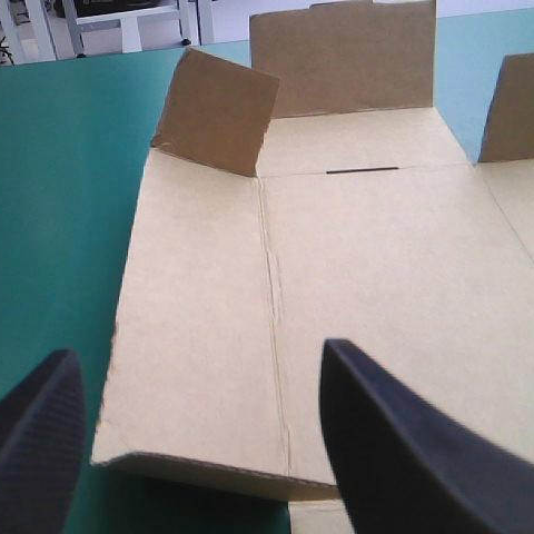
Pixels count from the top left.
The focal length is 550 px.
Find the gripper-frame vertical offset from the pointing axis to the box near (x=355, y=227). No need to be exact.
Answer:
Down by 3in
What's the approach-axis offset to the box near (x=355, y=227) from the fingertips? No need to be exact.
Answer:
12in
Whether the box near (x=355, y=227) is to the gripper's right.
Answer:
Yes
